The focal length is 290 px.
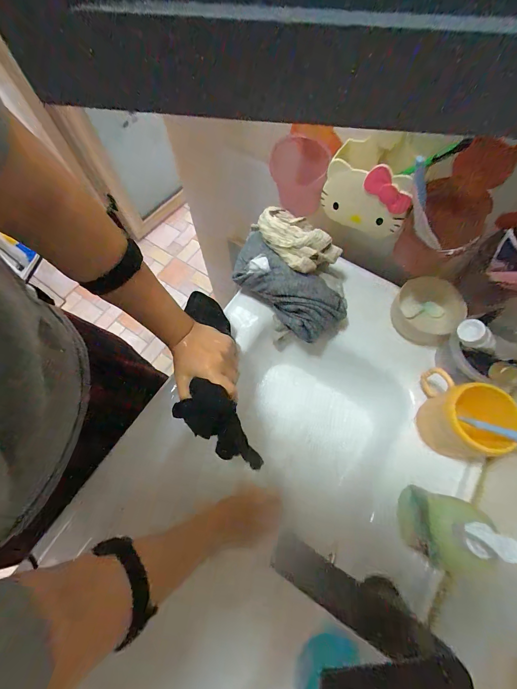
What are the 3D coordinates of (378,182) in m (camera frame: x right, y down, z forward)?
(0.160, -0.216, 0.387)

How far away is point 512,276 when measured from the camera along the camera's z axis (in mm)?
417

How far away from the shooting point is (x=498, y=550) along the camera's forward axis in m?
0.24

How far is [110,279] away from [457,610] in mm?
556

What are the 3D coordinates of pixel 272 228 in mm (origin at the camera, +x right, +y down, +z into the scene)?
(21, -179, 450)

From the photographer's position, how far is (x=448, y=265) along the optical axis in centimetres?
45.9

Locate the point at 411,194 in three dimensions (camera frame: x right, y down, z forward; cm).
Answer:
(20.0, -19.6, 38.0)

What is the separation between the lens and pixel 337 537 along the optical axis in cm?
43.2

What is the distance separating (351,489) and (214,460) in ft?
0.74

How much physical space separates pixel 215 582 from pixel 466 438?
1.368 feet

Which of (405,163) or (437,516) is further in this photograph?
(405,163)

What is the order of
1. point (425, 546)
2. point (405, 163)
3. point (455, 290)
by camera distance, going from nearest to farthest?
point (425, 546) < point (405, 163) < point (455, 290)

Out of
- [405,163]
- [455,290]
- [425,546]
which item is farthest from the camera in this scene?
[455,290]

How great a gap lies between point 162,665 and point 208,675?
0.06 metres

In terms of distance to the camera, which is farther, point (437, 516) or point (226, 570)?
point (226, 570)

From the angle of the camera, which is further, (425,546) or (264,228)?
(264,228)

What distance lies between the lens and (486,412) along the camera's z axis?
1.219 ft

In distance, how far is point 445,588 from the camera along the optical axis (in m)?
0.36

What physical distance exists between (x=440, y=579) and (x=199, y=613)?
339 millimetres

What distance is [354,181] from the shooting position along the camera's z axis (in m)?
0.40

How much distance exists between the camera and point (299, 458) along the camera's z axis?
0.51 meters

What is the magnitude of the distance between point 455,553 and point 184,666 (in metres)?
0.39

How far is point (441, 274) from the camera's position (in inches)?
18.57
